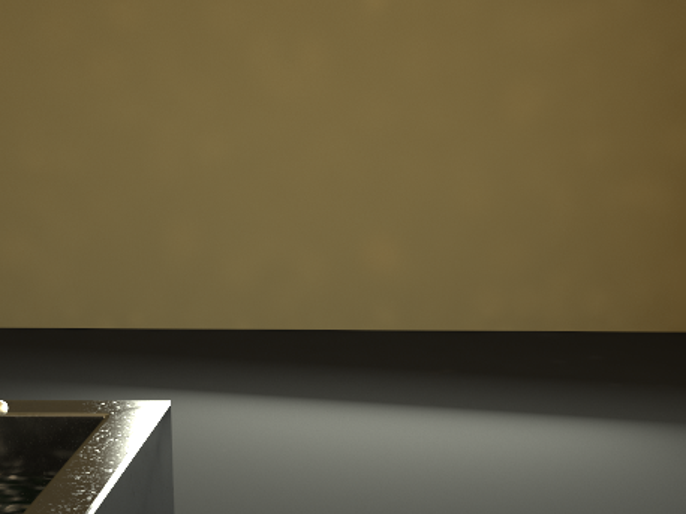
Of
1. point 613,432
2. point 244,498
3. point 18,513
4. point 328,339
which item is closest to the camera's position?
point 18,513

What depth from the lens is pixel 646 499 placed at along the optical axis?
4.06 meters

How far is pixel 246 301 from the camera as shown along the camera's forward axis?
660 centimetres

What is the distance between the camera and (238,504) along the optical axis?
4.07 m

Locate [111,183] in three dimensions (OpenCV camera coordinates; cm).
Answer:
(-112, -35, 655)

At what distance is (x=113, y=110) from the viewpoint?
21.3 ft

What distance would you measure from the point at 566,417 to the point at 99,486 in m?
3.30

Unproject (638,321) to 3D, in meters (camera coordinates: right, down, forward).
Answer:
(1.46, 0.32, 6.51)

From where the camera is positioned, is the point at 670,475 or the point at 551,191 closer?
the point at 670,475

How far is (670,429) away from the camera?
4823 mm

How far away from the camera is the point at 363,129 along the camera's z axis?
21.1ft

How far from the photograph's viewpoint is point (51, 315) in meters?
6.68

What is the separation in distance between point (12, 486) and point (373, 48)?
4.38 metres

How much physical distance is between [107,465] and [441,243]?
4569 mm

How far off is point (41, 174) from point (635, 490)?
3588mm

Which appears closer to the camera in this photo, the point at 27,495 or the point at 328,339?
the point at 27,495

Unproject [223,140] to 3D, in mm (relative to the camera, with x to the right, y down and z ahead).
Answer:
(-571, -559, 6490)

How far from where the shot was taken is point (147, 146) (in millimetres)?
6516

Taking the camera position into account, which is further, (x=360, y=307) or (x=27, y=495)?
(x=360, y=307)

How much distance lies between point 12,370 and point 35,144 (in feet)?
4.18

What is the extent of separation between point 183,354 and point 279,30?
5.26ft

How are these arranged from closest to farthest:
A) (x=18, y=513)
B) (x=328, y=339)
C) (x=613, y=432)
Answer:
(x=18, y=513), (x=613, y=432), (x=328, y=339)

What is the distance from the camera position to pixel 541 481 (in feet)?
13.9
